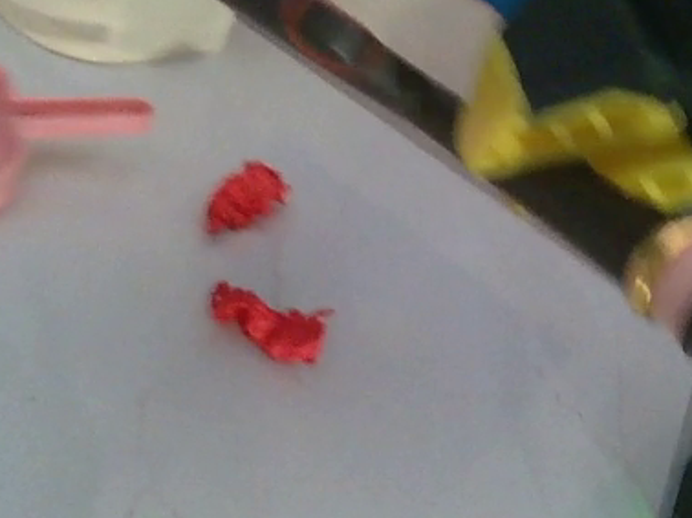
The surface at 231,55 and the surface at 469,240 are 27.8 cm apart.
Along the camera's viewing axis, the surface at 277,474 is 35.0 cm out.
From the lens, the surface at 637,500 is about 43.7 cm away.
A straight line from the surface at 277,474 to the surface at 97,498 would be 8.5 cm long.
From where the picture was taken, the surface at 469,240 is about 59.3 cm away.
